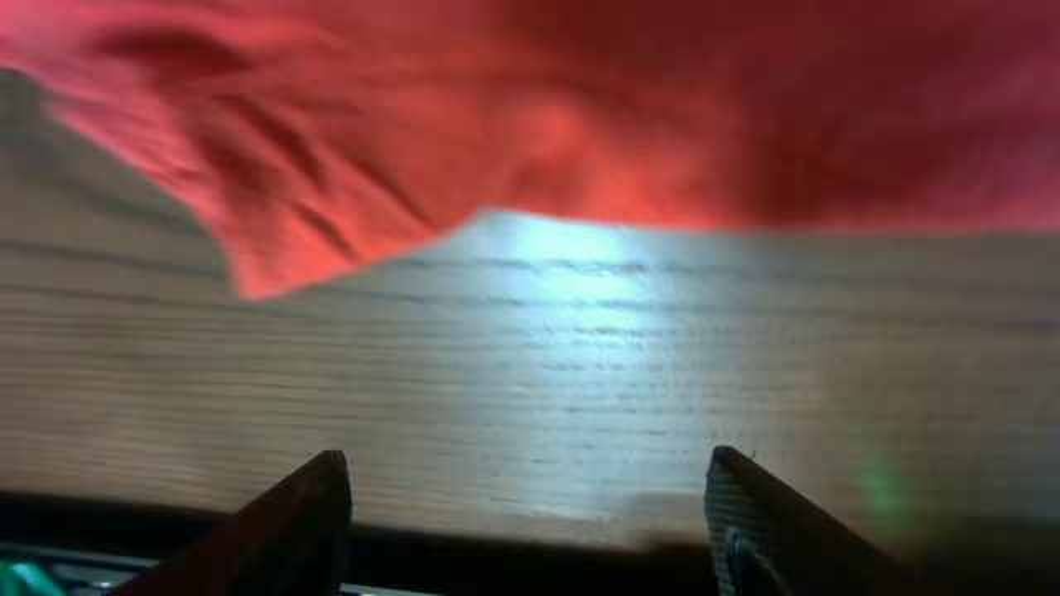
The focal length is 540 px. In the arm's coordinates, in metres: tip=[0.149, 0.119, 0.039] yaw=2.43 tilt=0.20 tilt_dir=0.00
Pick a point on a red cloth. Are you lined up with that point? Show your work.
Red cloth: pixel (340, 121)
Spot straight below the gripper: (557, 318)
Error right in the picture ≈ -0.042 m
Error up in the picture ≈ 0.053 m
Picture right, in the arm's axes = (cos(yaw), sin(yaw)) = (cos(2.43), sin(2.43)) = (-0.757, 0.653)
Picture up, in the arm's axes = (-sin(yaw), cos(yaw)) = (-0.653, -0.757)
Move = error right × picture right + error up × picture up = -0.042 × (-0.757, 0.653) + 0.053 × (-0.653, -0.757) = (-0.003, -0.068) m
Goal = tip + move = (0.149, 0.119) + (-0.003, -0.068) = (0.146, 0.051) m
Distance to move = √((-0.003)² + (-0.068)²) = 0.068 m
Lined up (within 0.02 m)? 0.068 ≥ 0.02, so no
